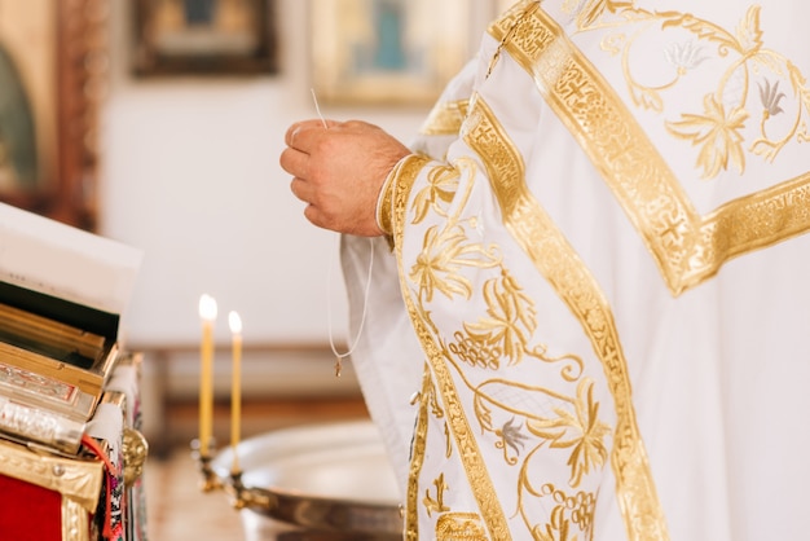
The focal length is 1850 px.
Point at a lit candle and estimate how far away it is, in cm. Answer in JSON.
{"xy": [236, 387], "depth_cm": 197.8}
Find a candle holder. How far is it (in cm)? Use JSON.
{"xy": [225, 483], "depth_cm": 201.6}
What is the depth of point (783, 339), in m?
1.501
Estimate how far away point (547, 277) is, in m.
1.496
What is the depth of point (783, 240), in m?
1.493
